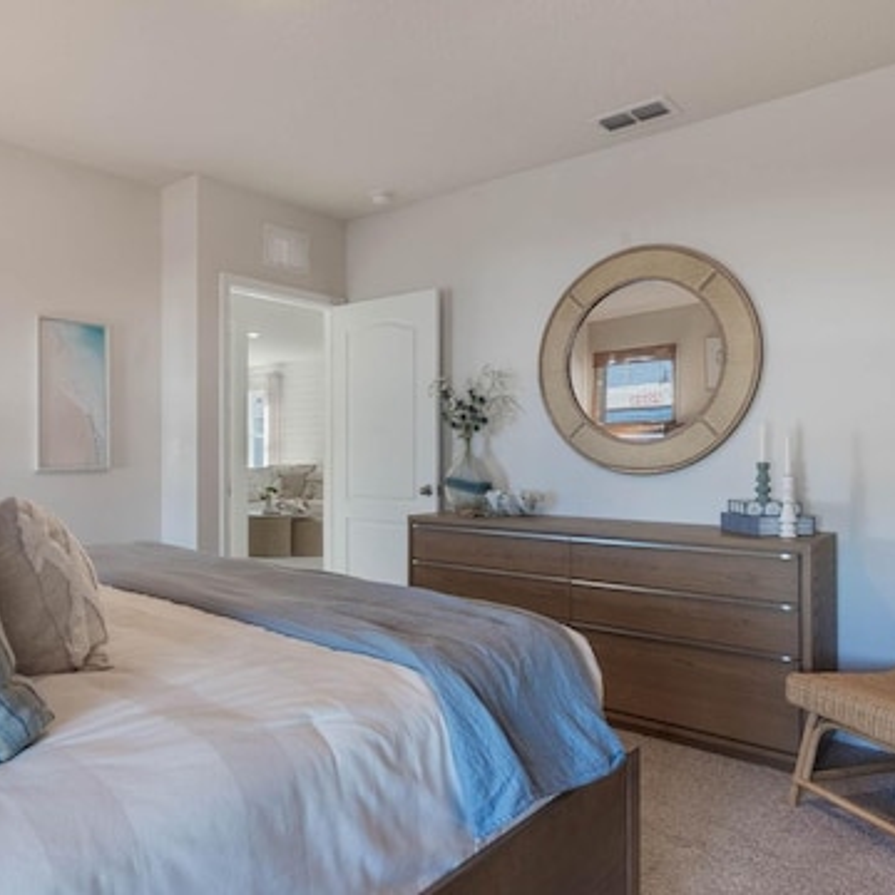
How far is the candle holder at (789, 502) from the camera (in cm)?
266.6
